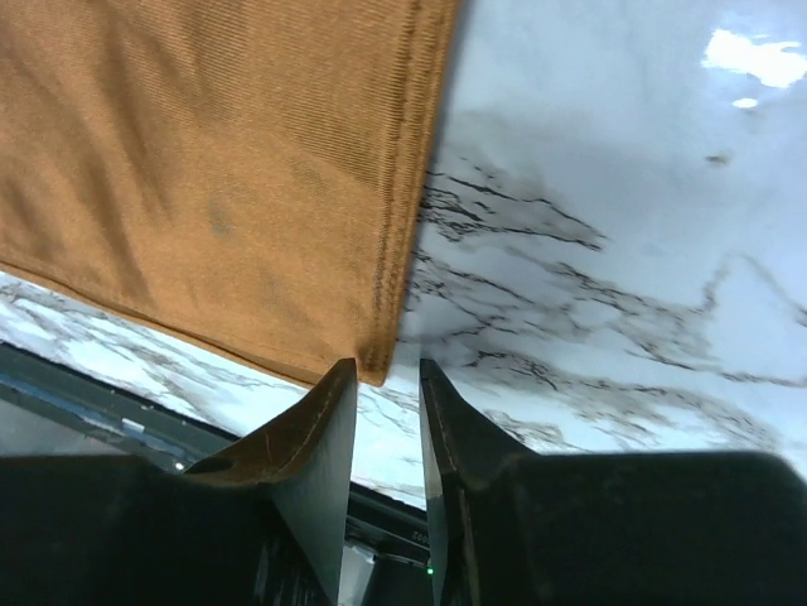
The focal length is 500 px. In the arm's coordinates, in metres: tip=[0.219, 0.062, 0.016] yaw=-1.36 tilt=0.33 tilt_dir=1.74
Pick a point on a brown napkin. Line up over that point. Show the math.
Brown napkin: pixel (214, 160)
Where the gripper would land: (390, 362)
Offset right in the picture ≈ -0.041 m
Offset up in the picture ≈ 0.062 m
Picture right, in the arm's axes = (cos(yaw), sin(yaw)) = (cos(-1.36), sin(-1.36)) = (0.209, -0.978)
Picture up, in the arm's axes = (-sin(yaw), cos(yaw)) = (0.978, 0.209)
Move = offset right × picture right + offset up × picture up = -0.041 × (0.209, -0.978) + 0.062 × (0.978, 0.209) = (0.052, 0.053) m
Goal = tip + move = (0.219, 0.062) + (0.052, 0.053) = (0.271, 0.115) m
Distance to move = √(0.052² + 0.053²) = 0.074 m
Lined up before the move (within 0.02 m)? 0.074 ≥ 0.02, so no
